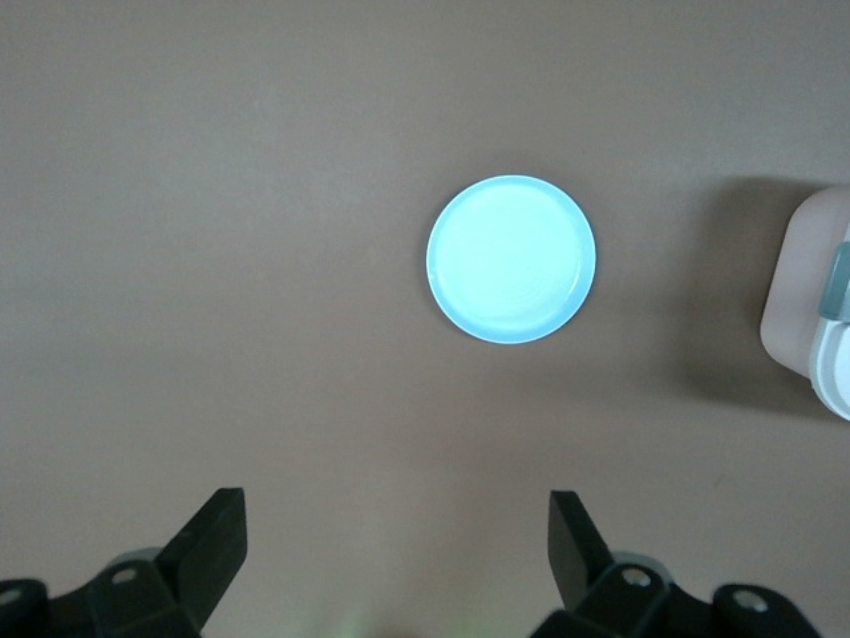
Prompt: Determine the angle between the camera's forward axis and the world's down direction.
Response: around 11 deg

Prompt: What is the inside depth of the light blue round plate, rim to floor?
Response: around 1.0 cm

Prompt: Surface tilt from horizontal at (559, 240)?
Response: around 4 deg

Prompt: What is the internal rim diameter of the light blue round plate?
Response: around 17.2 cm

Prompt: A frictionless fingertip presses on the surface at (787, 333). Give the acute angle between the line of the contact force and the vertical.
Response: around 82 deg

